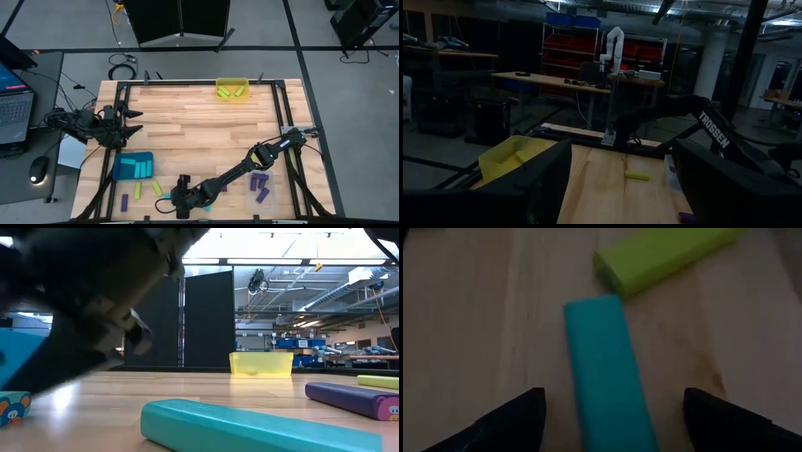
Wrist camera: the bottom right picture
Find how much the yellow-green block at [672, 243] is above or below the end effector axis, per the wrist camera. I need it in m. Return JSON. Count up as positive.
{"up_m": 0.057}
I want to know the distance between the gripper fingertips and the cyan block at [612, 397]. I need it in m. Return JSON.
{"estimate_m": 0.013}
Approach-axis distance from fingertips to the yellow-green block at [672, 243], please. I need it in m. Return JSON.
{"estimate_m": 0.041}
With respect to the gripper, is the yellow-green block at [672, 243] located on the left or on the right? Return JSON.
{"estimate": "right"}
